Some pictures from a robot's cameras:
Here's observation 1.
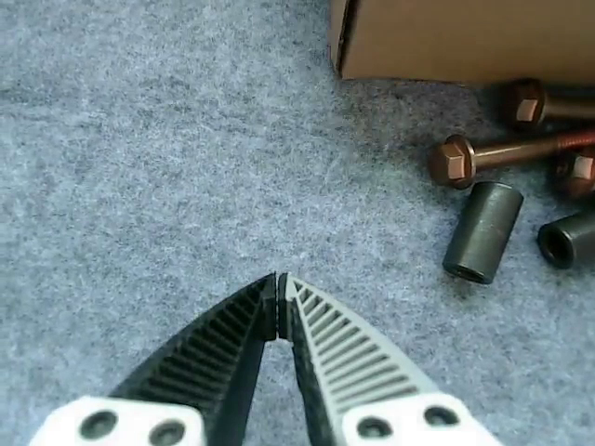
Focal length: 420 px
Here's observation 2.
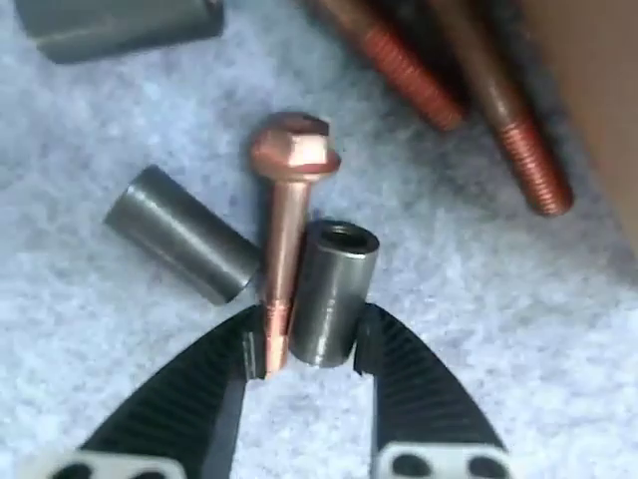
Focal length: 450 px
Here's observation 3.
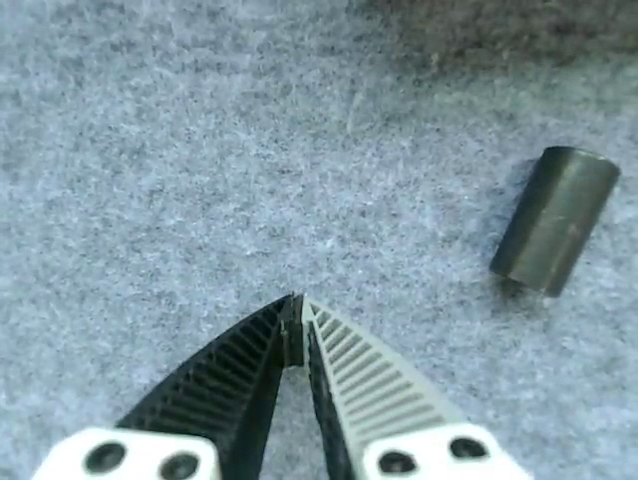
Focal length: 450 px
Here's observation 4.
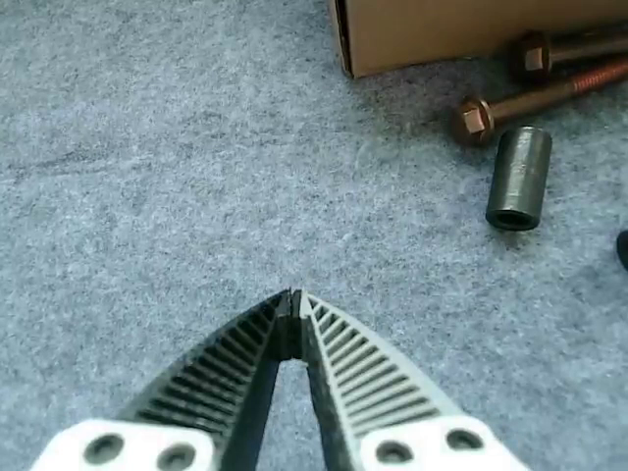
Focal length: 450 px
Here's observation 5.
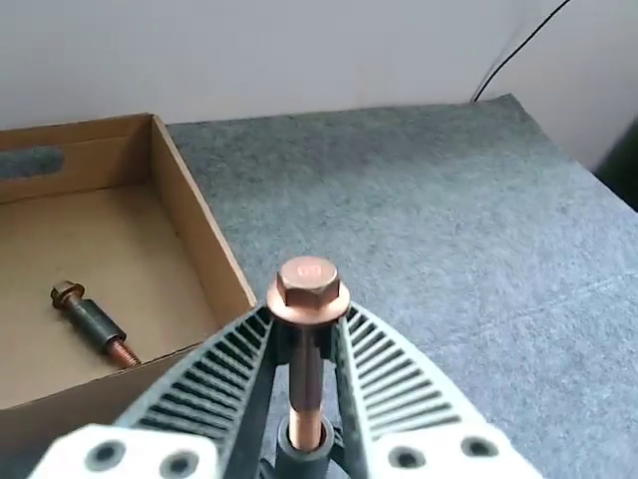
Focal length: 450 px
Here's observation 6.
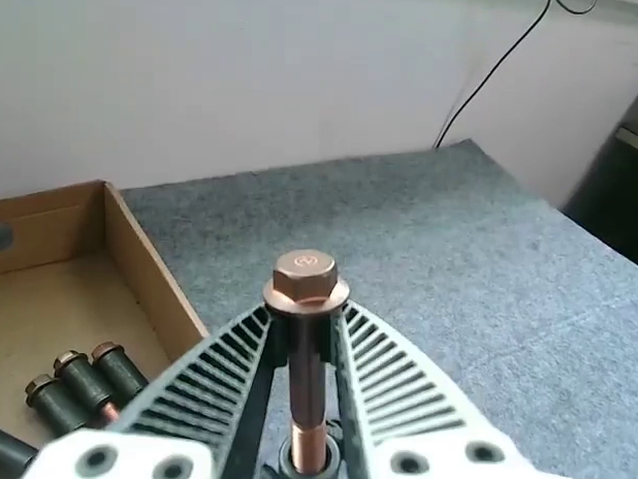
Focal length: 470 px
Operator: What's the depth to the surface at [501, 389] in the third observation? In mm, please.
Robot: About 119 millimetres.
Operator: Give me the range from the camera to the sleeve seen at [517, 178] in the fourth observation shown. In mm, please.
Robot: About 148 millimetres.
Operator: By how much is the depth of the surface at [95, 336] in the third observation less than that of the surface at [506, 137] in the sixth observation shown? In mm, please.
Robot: 506 millimetres.
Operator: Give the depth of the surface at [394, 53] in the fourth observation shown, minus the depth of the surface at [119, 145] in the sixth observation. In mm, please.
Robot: -169 millimetres.
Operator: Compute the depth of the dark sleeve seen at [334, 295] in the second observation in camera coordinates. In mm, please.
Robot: About 123 millimetres.
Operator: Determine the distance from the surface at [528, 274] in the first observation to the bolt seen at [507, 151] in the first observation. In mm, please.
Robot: About 44 millimetres.
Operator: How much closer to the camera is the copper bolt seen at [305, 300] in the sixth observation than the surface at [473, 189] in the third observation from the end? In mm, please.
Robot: 48 millimetres.
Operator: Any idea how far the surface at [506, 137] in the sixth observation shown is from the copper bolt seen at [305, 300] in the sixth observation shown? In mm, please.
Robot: About 593 millimetres.
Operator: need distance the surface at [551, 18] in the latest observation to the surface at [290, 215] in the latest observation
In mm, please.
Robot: About 394 millimetres.
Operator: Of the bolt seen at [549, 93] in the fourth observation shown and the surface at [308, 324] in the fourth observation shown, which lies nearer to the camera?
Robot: The surface at [308, 324] in the fourth observation shown.
